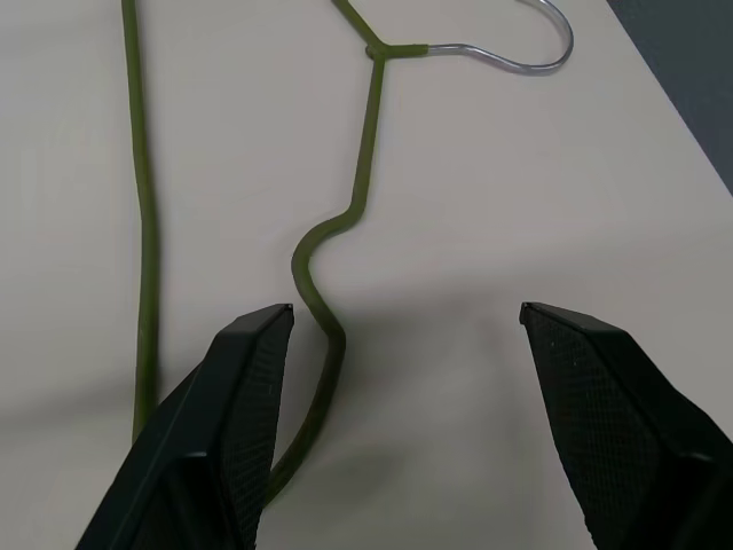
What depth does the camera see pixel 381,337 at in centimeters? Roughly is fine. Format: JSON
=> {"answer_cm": 12}
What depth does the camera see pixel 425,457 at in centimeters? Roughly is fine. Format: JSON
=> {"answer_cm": 11}
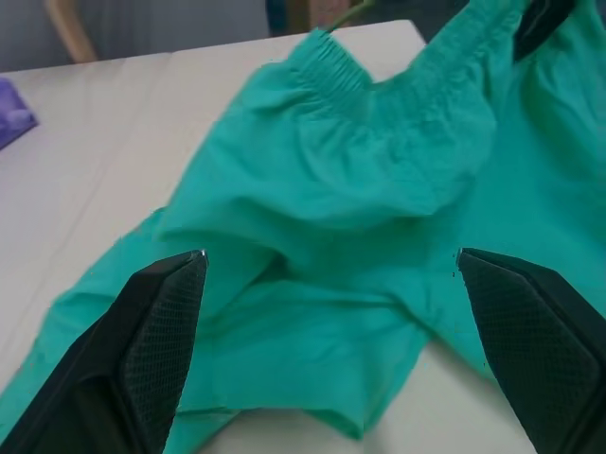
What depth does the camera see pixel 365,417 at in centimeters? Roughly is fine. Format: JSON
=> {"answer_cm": 17}
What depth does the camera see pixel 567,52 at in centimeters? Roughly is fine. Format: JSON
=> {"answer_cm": 21}
